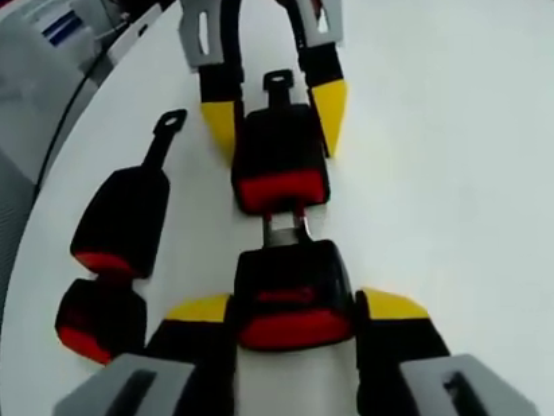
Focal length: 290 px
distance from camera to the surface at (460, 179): 15.1 centimetres.
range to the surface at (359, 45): 25.6 centimetres.
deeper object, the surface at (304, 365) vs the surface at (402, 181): The surface at (402, 181).
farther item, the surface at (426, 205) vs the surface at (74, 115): The surface at (74, 115).
